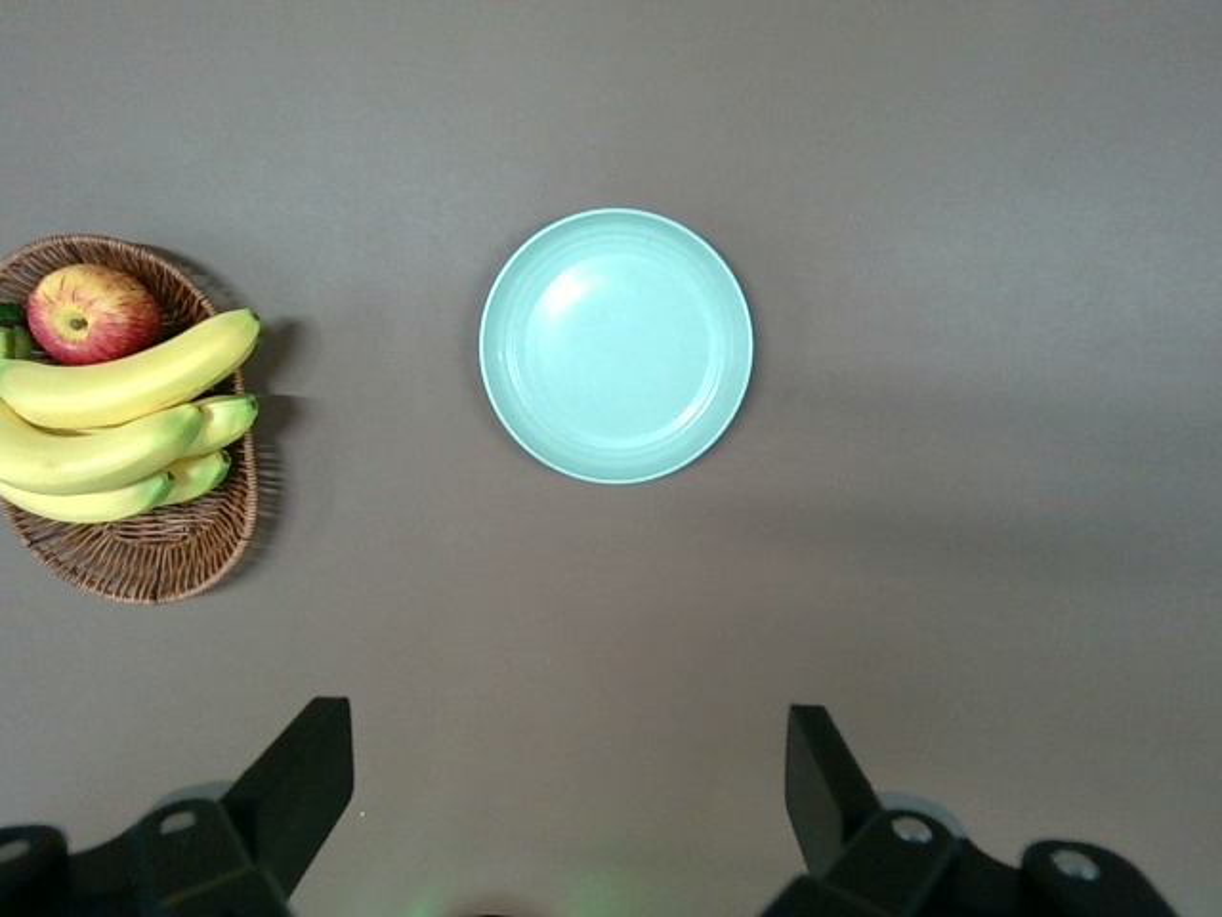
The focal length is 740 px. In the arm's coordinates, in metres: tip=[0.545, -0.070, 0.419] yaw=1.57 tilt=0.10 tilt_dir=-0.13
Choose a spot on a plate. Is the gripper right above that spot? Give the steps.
Plate: pixel (617, 319)
Going straight down, the gripper lands at: (610, 447)
Gap right in the image ≈ 0.008 m
Gap up in the image ≈ 0.096 m
Image right, in the arm's axes = (cos(yaw), sin(yaw)) = (cos(1.57), sin(1.57)) = (0.001, 1.000)
Image up, in the arm's axes = (-sin(yaw), cos(yaw)) = (-1.000, 0.001)
Move = gap right × image right + gap up × image up = 0.008 × (0.001, 1.000) + 0.096 × (-1.000, 0.001) = (-0.096, 0.008) m
Target = tip + move = (0.545, -0.070) + (-0.096, 0.008) = (0.449, -0.062) m
Length of the move = √((-0.096)² + 0.008²) = 0.096 m
Lined up (within 0.02 m)? 0.096 ≥ 0.02, so no
